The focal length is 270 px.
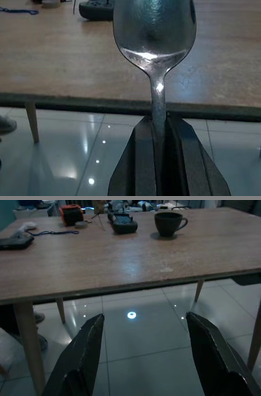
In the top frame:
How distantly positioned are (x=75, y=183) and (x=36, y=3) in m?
0.642

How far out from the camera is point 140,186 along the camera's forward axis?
0.229ft

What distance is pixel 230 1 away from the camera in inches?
33.56

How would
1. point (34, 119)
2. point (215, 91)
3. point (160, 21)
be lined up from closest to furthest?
1. point (160, 21)
2. point (215, 91)
3. point (34, 119)

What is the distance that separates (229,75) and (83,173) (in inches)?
30.99

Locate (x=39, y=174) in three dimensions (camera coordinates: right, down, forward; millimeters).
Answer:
(-347, 291, 1038)

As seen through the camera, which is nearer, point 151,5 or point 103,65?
point 151,5

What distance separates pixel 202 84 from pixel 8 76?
293 mm

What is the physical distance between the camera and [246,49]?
1.633ft

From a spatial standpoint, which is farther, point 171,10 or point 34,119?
point 34,119

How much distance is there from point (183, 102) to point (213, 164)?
279 mm

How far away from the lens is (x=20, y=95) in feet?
1.244

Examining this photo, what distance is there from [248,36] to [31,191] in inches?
34.19

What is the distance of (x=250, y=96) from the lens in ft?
1.197

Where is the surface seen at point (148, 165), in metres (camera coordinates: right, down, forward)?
(0.005, 0.019, 0.075)

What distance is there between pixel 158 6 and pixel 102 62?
0.344m

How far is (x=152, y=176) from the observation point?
72 millimetres

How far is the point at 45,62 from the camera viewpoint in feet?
1.483

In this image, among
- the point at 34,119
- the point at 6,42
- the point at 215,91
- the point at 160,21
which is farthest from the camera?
the point at 34,119

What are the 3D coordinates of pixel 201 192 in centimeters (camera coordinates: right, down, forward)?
(1.8, 2.4, 6.8)

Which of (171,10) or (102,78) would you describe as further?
(102,78)

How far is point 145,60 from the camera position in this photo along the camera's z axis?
125 mm

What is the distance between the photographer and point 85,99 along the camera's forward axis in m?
0.369
